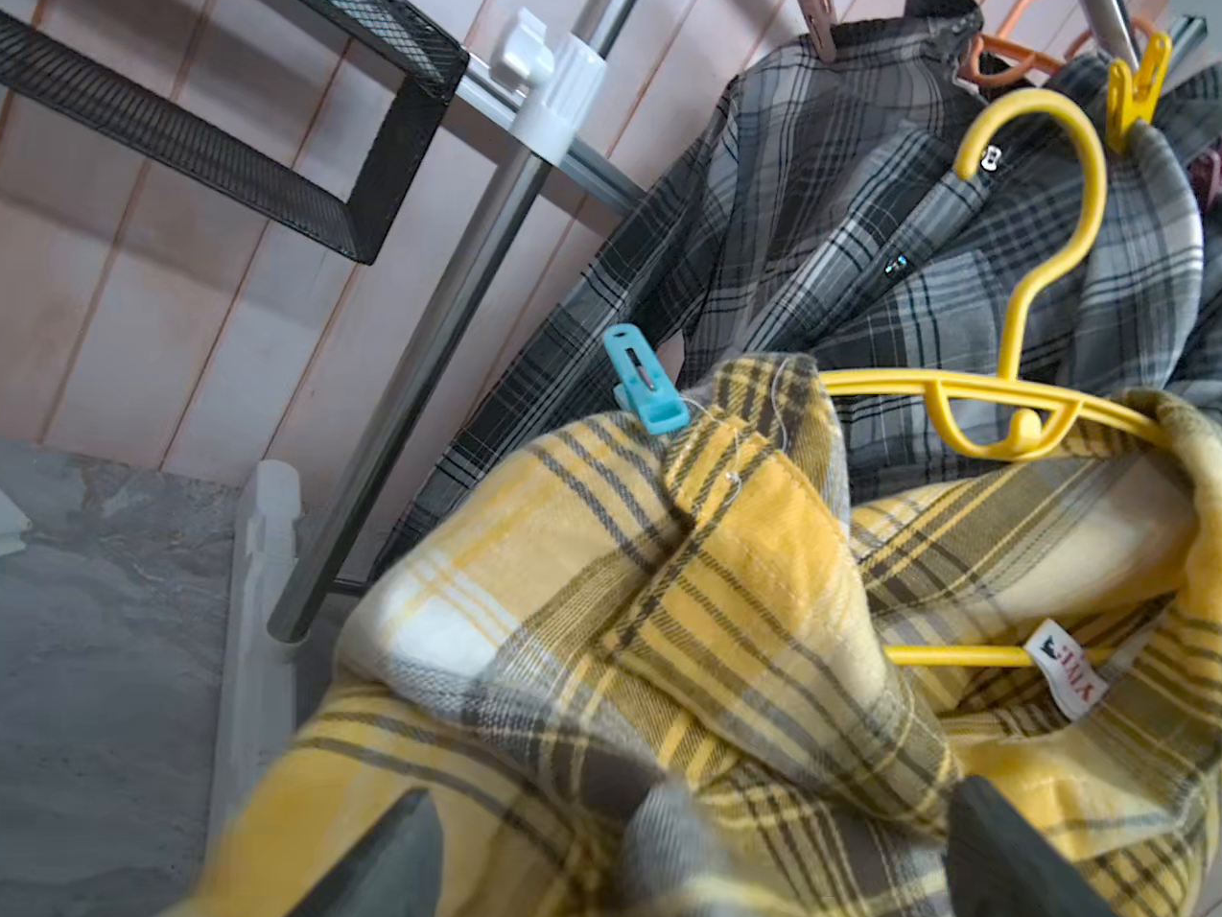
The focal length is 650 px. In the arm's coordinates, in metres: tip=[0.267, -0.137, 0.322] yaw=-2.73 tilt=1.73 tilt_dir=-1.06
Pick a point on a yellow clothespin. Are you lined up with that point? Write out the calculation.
Yellow clothespin: pixel (1130, 85)
Where the gripper would land if lowered straight down: below the image
Error right in the image ≈ 0.102 m
Error up in the image ≈ 0.274 m
Image right, in the arm's axes = (cos(yaw), sin(yaw)) = (cos(-2.73), sin(-2.73)) = (-0.916, -0.400)
Image up, in the arm's axes = (-sin(yaw), cos(yaw)) = (0.400, -0.916)
Move = error right * image right + error up * image up = 0.102 * (-0.916, -0.400) + 0.274 * (0.400, -0.916) = (0.016, -0.292) m
Goal = tip + move = (0.267, -0.137) + (0.016, -0.292) = (0.283, -0.429) m
Distance to move = sqrt(0.016^2 + (-0.292)^2) = 0.292 m
Lined up (within 0.02 m)? 0.292 >= 0.02, so no
